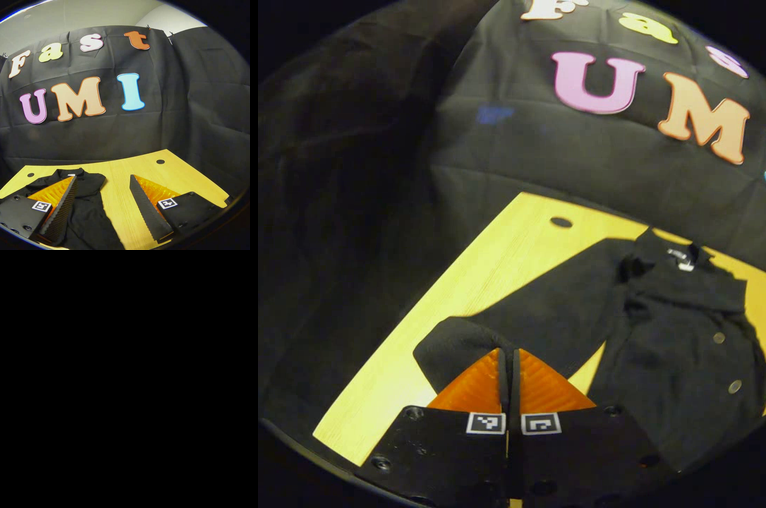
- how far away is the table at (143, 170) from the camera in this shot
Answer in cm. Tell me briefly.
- About 55.2cm from the camera.
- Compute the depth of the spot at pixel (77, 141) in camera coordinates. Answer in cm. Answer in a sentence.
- Its depth is about 75.0cm.
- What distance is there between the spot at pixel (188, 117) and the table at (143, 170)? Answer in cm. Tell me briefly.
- Somewhere around 68.7cm.
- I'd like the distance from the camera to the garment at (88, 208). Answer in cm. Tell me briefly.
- Approximately 29.0cm.
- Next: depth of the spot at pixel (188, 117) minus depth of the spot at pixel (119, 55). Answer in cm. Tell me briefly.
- 17.8cm more distance.
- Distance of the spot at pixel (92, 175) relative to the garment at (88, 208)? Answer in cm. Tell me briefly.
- Roughly 22.4cm.
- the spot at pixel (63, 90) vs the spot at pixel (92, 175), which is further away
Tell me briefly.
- Farther: the spot at pixel (63, 90)
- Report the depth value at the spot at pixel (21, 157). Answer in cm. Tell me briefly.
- About 65.5cm.
